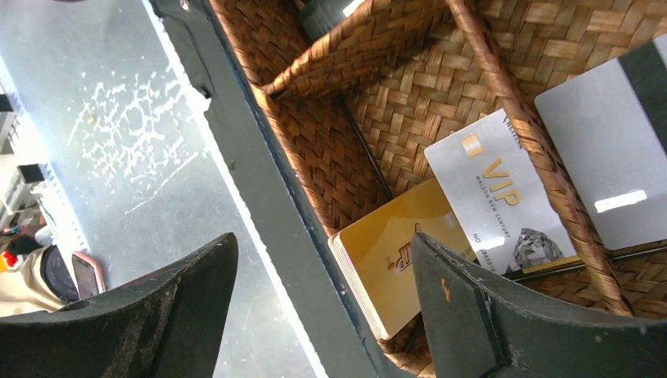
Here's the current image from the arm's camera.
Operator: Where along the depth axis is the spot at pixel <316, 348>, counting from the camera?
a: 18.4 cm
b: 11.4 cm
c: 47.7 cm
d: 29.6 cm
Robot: d
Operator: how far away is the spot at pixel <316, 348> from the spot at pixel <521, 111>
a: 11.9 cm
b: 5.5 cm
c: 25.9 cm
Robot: c
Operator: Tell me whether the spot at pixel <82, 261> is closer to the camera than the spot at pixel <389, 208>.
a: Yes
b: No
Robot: b
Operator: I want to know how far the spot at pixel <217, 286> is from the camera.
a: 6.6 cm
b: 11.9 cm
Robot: b
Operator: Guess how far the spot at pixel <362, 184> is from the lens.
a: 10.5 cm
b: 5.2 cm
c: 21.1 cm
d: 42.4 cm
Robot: c
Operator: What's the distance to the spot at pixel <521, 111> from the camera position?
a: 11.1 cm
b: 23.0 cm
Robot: a
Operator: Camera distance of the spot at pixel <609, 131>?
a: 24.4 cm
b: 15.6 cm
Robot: b
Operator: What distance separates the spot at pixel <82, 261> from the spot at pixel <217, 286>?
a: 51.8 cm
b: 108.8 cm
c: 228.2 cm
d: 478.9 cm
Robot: a
